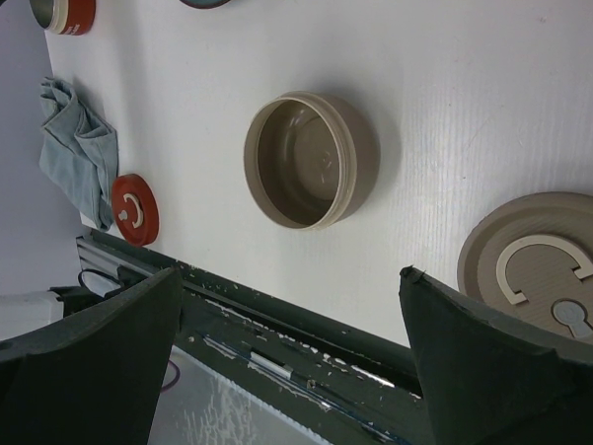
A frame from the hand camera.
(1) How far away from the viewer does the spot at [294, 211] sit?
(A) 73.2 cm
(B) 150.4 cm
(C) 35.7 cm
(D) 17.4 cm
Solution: C
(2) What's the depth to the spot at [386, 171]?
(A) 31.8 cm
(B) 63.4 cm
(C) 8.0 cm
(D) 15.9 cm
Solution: A
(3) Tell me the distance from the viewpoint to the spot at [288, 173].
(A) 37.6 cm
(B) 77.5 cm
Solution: A
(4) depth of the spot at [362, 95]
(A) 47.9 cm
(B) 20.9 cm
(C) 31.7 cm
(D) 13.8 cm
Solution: C
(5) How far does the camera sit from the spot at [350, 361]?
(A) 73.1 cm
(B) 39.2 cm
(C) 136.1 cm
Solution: B
